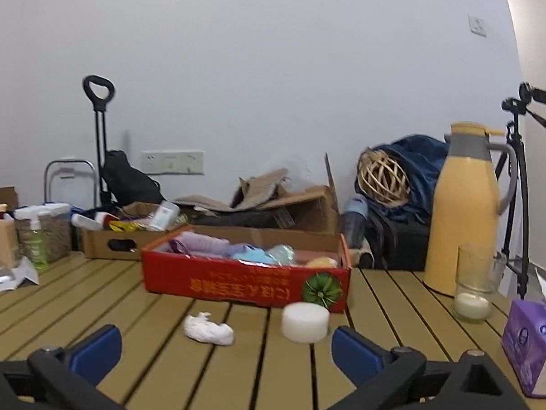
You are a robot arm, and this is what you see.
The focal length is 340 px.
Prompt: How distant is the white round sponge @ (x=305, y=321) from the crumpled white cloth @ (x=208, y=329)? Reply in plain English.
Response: Straight-line distance, the crumpled white cloth to the white round sponge: 117 millimetres.

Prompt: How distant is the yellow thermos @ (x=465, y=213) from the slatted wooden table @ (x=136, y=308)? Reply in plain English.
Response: Straight-line distance, the slatted wooden table to the yellow thermos: 556 millimetres.

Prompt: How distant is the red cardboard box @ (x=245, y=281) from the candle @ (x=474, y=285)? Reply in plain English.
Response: Straight-line distance, the candle to the red cardboard box: 350 millimetres.

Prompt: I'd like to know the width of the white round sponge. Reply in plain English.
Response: The breadth of the white round sponge is about 59 millimetres.

